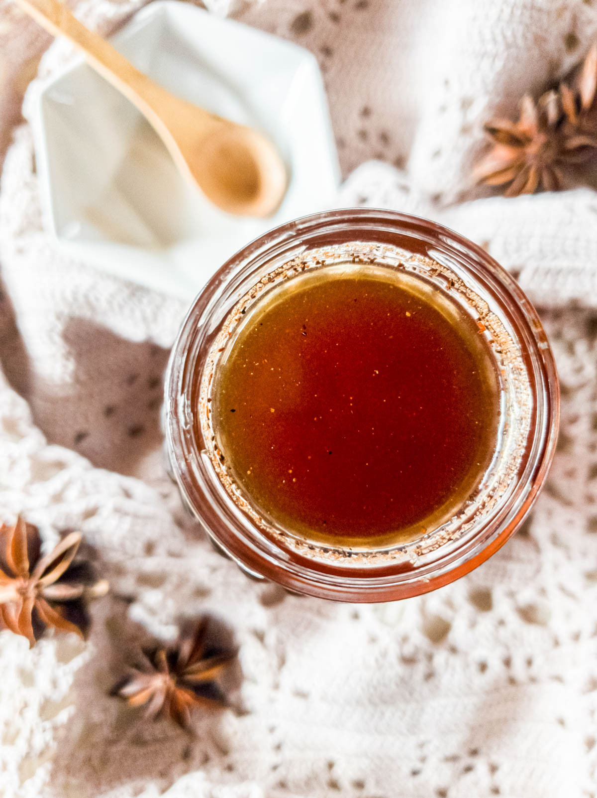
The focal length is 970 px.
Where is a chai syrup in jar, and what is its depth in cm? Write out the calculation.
Location: (355, 405)
Edge pixels: (212, 422), (499, 388)
Size in the image = sqrt((499 - 212)^2 + (422 - 388)^2) = 289 px
Physical size ≈ 5.5 cm
Depth = focal length * physical size / size in the image = 970 * 5.5 / 289 = 18.5 cm
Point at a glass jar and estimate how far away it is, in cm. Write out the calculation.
Location: (515, 410)
Edge pixels: (206, 528), (521, 292)
Size in the image = sqrt((521 - 206)^2 + (528 - 292)^2) = 394 px
Physical size ≈ 7.3 cm
Depth = focal length * physical size / size in the image = 970 * 7.3 / 394 = 18.0 cm
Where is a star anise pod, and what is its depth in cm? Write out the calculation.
Location: (177, 677)
Edge pixels: (129, 703), (233, 649)
Size in the image = sqrt((233 - 129)^2 + (703 - 649)^2) = 117 px
Physical size ≈ 2.5 cm
Depth = focal length * physical size / size in the image = 970 * 2.5 / 117 = 20.7 cm
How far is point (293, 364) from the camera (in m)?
0.183
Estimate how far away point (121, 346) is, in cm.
21.7
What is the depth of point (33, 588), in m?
0.198
